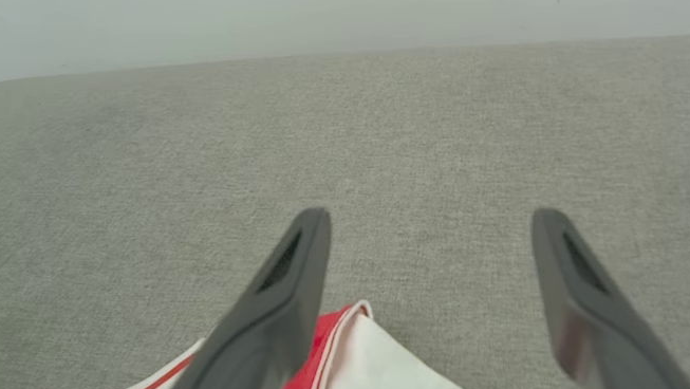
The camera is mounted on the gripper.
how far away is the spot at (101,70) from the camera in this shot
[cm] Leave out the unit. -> 77.5
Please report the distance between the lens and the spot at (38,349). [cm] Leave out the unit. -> 28.0
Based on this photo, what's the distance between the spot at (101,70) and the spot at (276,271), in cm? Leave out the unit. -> 77.7
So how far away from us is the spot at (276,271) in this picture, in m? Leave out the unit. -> 0.094
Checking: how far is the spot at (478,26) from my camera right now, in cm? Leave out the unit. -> 57.1
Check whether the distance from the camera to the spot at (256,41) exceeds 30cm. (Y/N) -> Y
